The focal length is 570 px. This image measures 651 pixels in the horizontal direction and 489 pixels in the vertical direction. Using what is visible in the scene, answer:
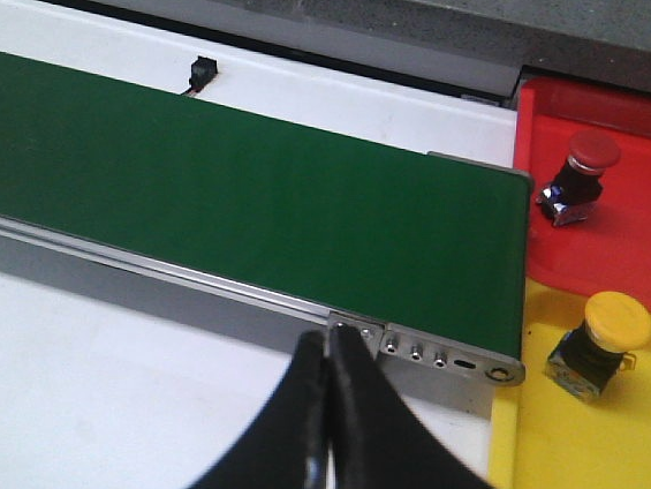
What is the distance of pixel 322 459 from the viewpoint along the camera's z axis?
7.5 centimetres

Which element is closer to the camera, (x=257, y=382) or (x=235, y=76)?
(x=257, y=382)

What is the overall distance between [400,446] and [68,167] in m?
0.371

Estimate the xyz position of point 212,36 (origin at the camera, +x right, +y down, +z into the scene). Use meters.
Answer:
(-0.122, -0.225, 0.608)

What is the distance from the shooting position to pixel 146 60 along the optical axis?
57.7 cm

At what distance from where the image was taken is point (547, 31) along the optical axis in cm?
49.1

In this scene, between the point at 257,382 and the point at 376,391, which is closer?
the point at 376,391

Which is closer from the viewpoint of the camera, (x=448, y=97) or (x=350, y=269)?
(x=350, y=269)

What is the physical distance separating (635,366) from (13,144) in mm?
459

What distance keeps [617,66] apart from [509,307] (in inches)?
11.37

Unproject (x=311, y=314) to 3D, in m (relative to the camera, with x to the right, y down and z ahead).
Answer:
(-0.008, 0.041, 0.340)

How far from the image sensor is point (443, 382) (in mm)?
387

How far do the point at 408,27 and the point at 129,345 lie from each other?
0.367 m

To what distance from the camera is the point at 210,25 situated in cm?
60.0

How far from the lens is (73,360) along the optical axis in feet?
1.233

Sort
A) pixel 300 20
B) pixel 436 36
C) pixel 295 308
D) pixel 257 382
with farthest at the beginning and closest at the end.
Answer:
1. pixel 300 20
2. pixel 436 36
3. pixel 257 382
4. pixel 295 308

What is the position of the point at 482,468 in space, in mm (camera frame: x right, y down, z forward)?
(95, 135, 352)

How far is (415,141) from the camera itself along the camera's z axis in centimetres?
52.9

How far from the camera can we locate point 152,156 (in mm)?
398

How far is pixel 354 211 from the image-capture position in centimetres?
38.0

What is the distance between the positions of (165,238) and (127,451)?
0.127 m

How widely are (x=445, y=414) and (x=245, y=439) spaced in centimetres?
31.9

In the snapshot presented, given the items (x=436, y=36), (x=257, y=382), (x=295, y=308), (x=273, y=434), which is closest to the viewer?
(x=273, y=434)
